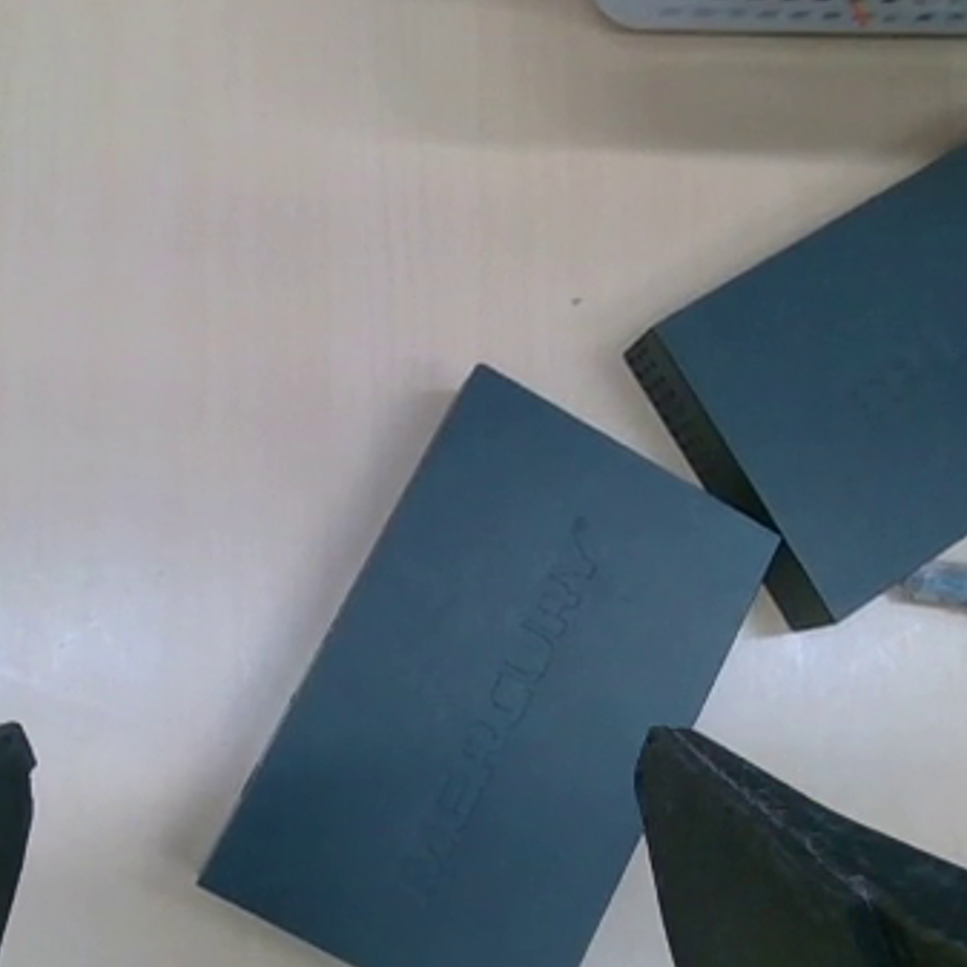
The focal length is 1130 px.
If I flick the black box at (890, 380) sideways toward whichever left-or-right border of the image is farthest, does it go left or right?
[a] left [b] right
[a] left

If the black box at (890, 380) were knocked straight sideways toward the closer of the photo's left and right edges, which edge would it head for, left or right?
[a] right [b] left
[a] right

